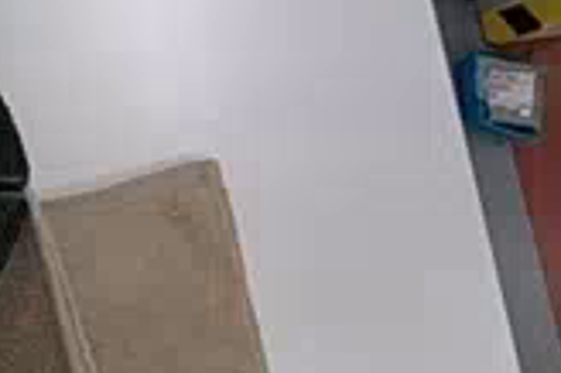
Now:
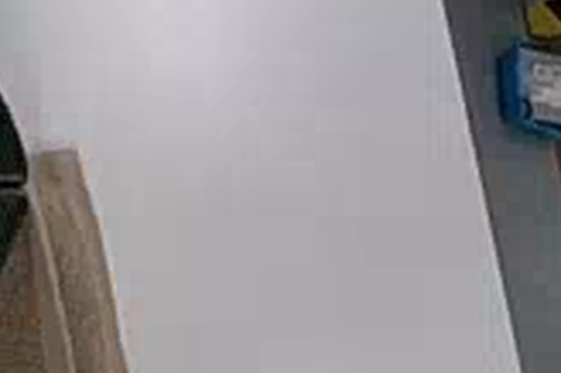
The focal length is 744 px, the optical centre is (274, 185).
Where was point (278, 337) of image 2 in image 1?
[345, 292]
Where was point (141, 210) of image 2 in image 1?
[255, 202]
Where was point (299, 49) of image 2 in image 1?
[347, 82]
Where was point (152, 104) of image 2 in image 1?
[257, 127]
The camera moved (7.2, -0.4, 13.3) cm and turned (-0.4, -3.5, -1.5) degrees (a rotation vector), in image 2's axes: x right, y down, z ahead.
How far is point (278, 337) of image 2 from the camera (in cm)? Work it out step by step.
In image 1: (345, 292)
Lens distortion: small
Without the rotation = (345, 292) rotated by (0.4, 3.5, 1.5) degrees = (388, 290)
Shift in x = 388 - 278 = 110 px
Pixels from centre = 388 - 274 = 114 px
Depth = (focal length * move right - pixels from centre * move ahead) / shift = (744 * 7.2 - 114 * 13.3) / 110 = (5356.8 - 1516.2) / 110 = 3840.6 / 110 = 34.9 cm
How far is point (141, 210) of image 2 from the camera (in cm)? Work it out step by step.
In image 1: (255, 202)
Lens distortion: small
Without the rotation = (255, 202) rotated by (0.4, 3.5, 1.5) degrees = (300, 197)
Shift in x = 300 - 141 = 159 px
Pixels from centre = 300 - 274 = 26 px
Depth = (focal length * move right - pixels from centre * move ahead) / shift = (744 * 7.2 - 26 * 13.3) / 159 = (5356.8 - 345.8) / 159 = 5011 / 159 = 31.5 cm
